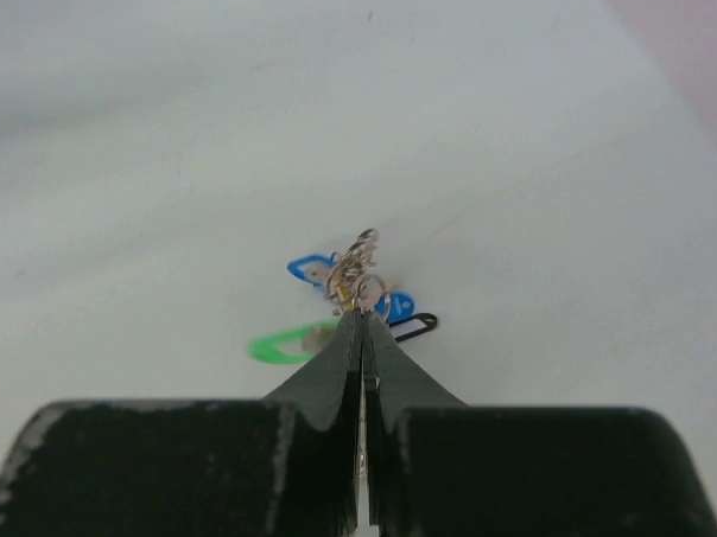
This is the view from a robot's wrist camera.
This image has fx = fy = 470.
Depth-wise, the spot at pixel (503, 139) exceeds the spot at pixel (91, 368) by 11.2 centimeters.
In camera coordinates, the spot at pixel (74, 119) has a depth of 35.0 centimeters.
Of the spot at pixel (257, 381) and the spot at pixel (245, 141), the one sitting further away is the spot at pixel (245, 141).
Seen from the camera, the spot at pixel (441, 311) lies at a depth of 34.3 centimeters.
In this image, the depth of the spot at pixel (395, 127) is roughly 39.3 centimeters.
